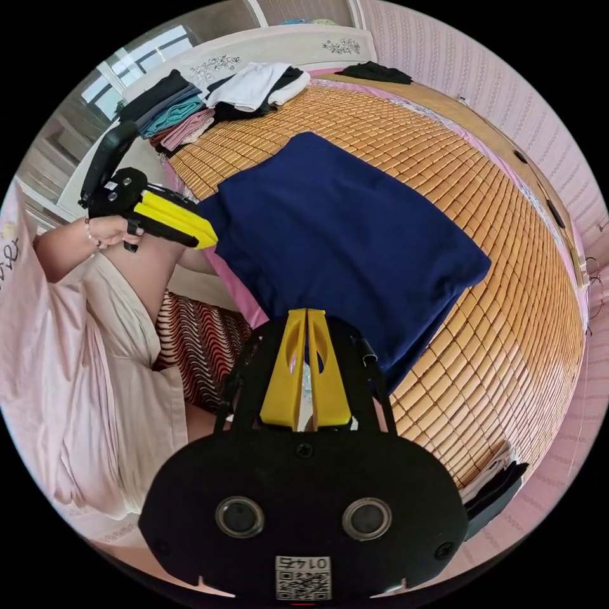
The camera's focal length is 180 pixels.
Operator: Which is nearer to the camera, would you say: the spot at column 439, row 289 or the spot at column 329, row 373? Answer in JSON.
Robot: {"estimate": "spot at column 329, row 373"}
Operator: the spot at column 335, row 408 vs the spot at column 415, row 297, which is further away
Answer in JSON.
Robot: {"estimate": "spot at column 415, row 297"}
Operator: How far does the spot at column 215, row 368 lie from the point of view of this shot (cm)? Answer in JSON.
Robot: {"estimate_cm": 33.4}
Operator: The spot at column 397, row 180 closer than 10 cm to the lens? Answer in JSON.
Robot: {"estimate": false}
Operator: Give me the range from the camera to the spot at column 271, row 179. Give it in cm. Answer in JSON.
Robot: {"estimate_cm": 25.9}
